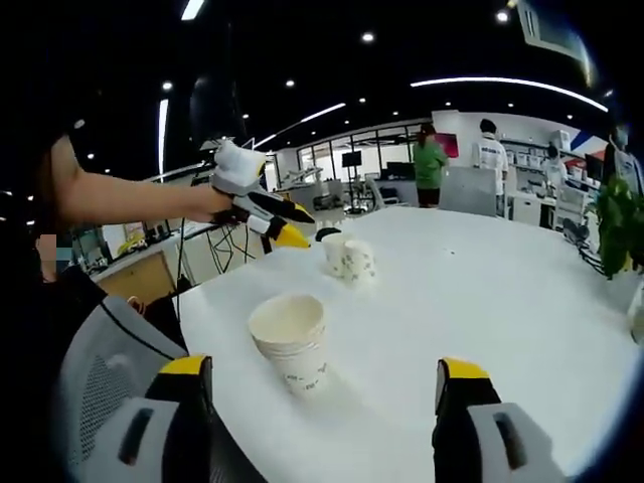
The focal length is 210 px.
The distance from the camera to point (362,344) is 274 mm.
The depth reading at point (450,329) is 263 mm.
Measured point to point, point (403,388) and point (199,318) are 393 mm apart.
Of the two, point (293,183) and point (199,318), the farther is point (293,183).
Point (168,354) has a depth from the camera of 230 mm.
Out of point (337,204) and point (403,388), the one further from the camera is point (337,204).
